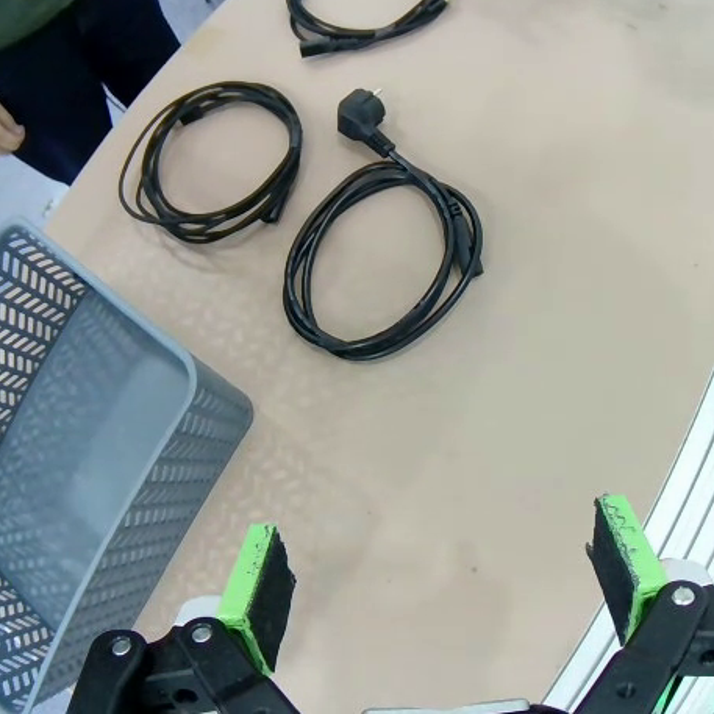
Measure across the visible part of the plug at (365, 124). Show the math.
Physical span ≈ 3.5 cm
Endpoints: (340, 131), (381, 120)
Apparent span = √((381 - 340)² + (131 - 120)²) = 42 px
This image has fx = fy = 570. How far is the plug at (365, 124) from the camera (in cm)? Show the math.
Distance from the camera = focal length × physical span / apparent span = 570 × 3.5 / 42 = 47.5 cm
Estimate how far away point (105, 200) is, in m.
0.46
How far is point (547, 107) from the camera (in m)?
0.47
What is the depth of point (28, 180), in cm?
141.1
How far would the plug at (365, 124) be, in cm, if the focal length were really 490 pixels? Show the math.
Distance from the camera = focal length × physical span / apparent span = 490 × 3.5 / 42 = 40.8 cm
